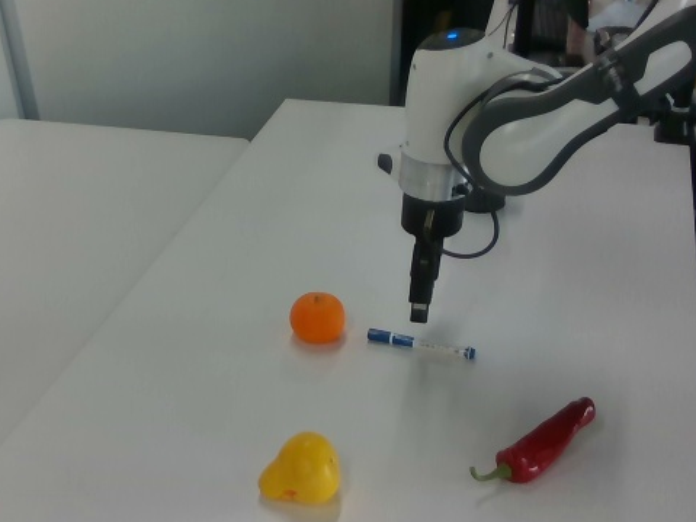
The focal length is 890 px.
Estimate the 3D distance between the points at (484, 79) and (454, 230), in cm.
18.7
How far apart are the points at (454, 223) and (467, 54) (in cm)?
20.6
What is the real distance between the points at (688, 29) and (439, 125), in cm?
25.9
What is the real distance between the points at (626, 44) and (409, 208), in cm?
30.8
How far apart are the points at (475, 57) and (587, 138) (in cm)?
15.5
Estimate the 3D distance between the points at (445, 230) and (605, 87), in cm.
26.8
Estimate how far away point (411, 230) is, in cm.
107.4
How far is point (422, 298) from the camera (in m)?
1.083
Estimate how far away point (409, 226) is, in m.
1.075
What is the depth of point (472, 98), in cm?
96.2
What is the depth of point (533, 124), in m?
0.864
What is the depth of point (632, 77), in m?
0.824
